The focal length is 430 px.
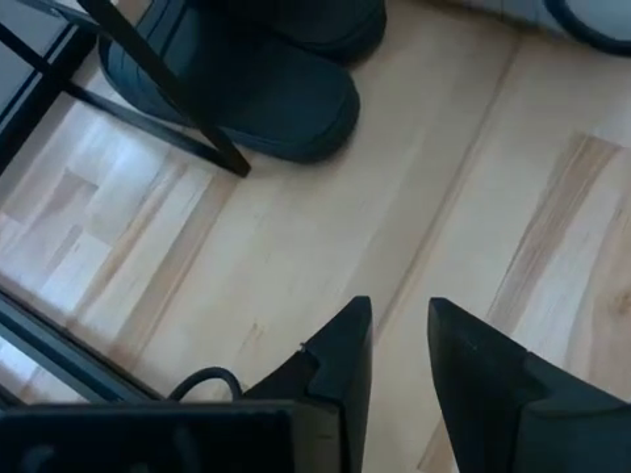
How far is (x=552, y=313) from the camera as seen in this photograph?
0.24 metres

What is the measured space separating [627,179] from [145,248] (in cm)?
33.2

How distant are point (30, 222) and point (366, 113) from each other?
0.28 m

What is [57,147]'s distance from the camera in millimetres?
381

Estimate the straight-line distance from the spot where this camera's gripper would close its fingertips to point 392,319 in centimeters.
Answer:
15.9

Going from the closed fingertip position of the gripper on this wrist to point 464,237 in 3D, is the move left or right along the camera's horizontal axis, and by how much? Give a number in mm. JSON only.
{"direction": "right", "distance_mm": 73}

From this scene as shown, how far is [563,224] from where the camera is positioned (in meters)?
0.25

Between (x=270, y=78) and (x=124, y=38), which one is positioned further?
(x=270, y=78)

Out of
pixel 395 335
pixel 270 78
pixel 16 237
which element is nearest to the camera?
pixel 395 335

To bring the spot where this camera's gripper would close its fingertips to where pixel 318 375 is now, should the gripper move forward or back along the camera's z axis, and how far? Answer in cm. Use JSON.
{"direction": "back", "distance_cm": 4.2}

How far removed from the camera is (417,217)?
0.905 ft

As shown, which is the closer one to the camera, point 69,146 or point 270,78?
point 270,78

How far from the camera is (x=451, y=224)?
268mm

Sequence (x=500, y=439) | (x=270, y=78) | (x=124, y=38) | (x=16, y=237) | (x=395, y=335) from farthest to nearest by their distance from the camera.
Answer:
(x=16, y=237)
(x=270, y=78)
(x=395, y=335)
(x=124, y=38)
(x=500, y=439)

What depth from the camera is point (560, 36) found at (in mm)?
284

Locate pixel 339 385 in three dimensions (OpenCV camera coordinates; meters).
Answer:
(0.004, 0.022, 0.062)

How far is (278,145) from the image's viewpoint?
29.1 cm

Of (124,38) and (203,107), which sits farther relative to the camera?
(203,107)

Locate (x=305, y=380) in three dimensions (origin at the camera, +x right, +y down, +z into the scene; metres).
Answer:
(-0.001, 0.022, 0.064)

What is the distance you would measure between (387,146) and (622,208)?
0.15m

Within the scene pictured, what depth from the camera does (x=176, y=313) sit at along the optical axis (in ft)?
1.00

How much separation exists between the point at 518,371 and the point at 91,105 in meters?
0.41

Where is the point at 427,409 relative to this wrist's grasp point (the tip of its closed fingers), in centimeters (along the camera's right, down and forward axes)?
(4.4, 8.0, 13.3)

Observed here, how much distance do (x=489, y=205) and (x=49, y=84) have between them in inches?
15.09

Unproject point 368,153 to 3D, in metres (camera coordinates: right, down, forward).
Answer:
(0.038, -0.059, 0.299)

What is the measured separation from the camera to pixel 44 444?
0.04 m

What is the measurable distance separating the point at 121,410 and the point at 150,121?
14.04 inches
